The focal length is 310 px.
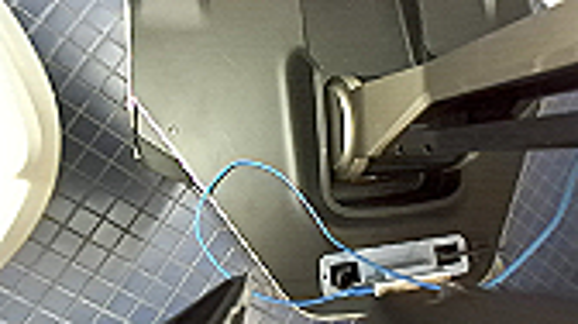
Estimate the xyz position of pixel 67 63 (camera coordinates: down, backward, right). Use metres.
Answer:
(-0.213, -0.614, -0.438)

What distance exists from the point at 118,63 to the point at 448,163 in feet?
2.10

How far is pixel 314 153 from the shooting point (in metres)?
0.39

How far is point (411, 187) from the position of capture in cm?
47.4

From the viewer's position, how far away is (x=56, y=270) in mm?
614

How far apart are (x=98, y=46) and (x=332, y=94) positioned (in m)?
0.54

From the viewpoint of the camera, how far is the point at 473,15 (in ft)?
1.60

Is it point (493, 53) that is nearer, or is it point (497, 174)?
point (493, 53)

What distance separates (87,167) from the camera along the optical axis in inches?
24.60

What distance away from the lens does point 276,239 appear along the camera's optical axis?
0.39 metres

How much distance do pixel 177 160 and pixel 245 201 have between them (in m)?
0.11

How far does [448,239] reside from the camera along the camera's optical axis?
43.5 cm

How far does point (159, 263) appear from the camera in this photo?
661 mm

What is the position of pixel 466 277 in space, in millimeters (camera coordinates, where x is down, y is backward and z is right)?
(153, -435, 258)

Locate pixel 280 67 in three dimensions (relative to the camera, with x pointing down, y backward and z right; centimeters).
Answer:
(-13.7, -41.1, -0.6)

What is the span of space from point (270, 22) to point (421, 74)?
0.25 metres

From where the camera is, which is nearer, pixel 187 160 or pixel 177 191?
pixel 187 160

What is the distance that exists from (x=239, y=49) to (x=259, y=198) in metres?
0.20

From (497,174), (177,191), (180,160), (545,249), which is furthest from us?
(545,249)

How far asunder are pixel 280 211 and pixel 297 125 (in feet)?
0.37

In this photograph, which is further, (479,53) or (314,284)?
(314,284)

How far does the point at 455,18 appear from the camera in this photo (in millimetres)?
480

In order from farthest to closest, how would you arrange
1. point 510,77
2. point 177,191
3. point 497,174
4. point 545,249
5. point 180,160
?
point 545,249 > point 177,191 > point 497,174 > point 180,160 > point 510,77
